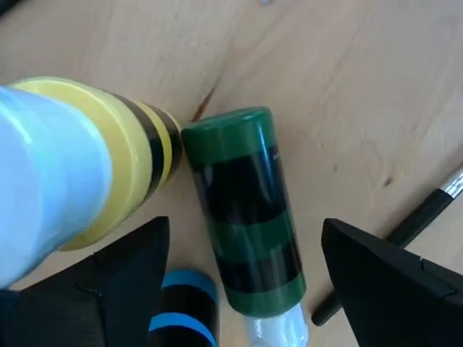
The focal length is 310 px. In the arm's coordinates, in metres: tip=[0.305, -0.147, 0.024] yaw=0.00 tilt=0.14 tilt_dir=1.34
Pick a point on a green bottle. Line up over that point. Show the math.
Green bottle: at (248, 216)
Where the gripper would land: (245, 231)
Offset right in the image ≈ 0.001 m
Offset up in the image ≈ 0.005 m
Image right, in the arm's axes = (cos(yaw), sin(yaw)) = (cos(0.00), sin(0.00)) = (1.000, 0.000)
Image up, in the arm's axes = (-sin(yaw), cos(yaw)) = (0.000, 1.000)
Move = offset right × image right + offset up × image up = 0.001 × (1.000, 0.000) + 0.005 × (0.000, 1.000) = (0.001, 0.005) m
Goal = tip + move = (0.305, -0.147) + (0.001, 0.005) = (0.306, -0.142) m
Distance to move = √(0.001² + 0.005²) = 0.005 m
Lined up to begin with (within 0.02 m)? 0.005 < 0.02, so yes
